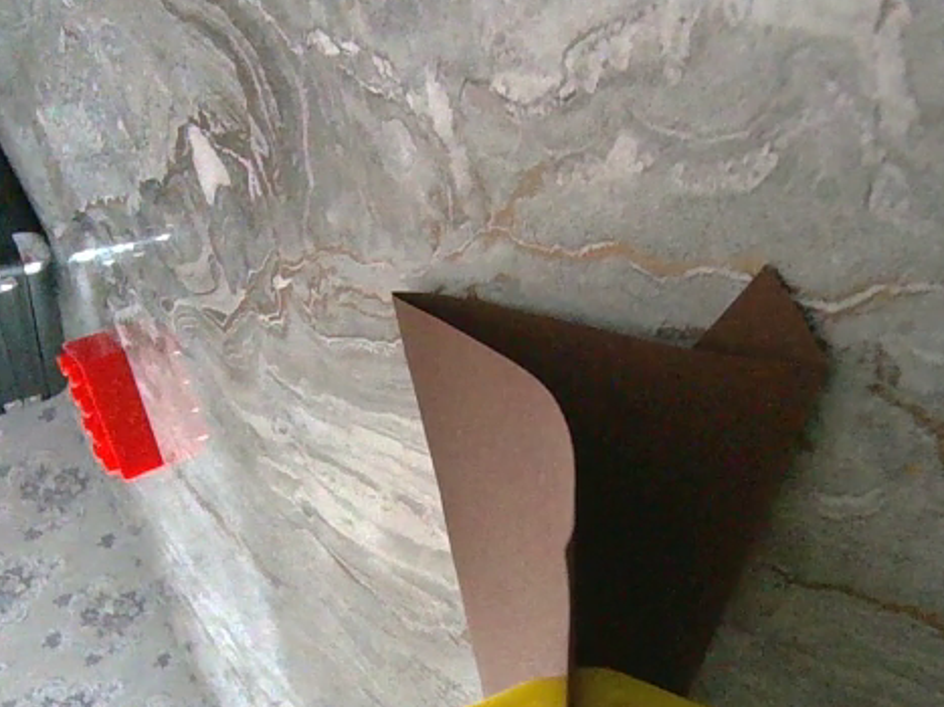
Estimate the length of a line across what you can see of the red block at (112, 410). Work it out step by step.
Actual size ≈ 6.8 cm
Edge pixels: (83, 338), (138, 474)
Size in pixels = √((138 - 83)² + (474 - 338)²) = 147 px
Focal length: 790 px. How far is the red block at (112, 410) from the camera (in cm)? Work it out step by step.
Depth = focal length × actual size / size in pixels = 790 × 6.8 / 147 = 36.5 cm
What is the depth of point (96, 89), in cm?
23.7
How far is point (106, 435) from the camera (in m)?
0.364
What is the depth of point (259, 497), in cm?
27.0
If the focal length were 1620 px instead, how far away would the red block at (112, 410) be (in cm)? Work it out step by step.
Depth = focal length × actual size / size in pixels = 1620 × 6.8 / 147 = 74.9 cm
